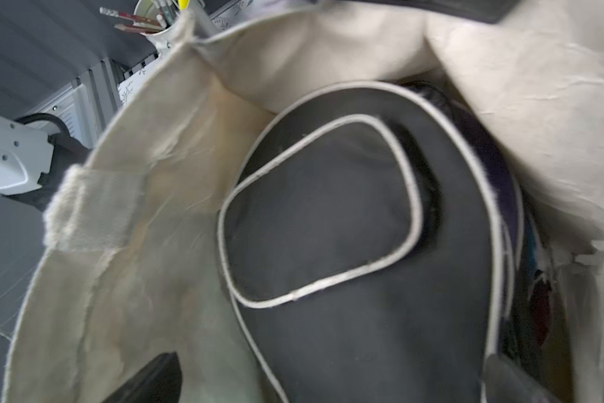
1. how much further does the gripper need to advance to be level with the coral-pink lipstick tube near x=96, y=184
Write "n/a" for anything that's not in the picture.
n/a
2. What is the remaining forward travel for the fingers to reach the black paddle case near x=359, y=235? Write "n/a" for anything that's not in the picture.
Approx. 7.4 centimetres.
